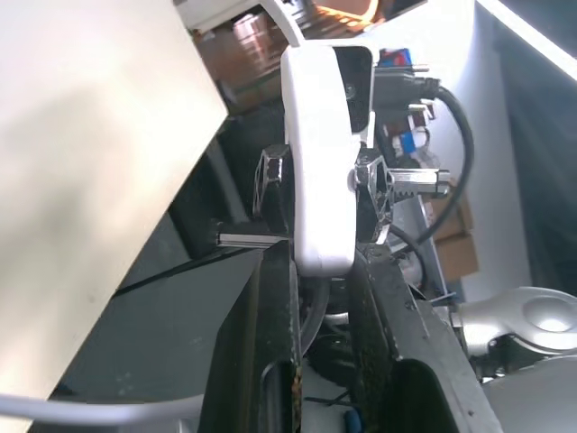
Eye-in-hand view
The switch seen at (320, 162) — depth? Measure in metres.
~0.084 metres.
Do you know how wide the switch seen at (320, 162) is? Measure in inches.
~0.6 inches.
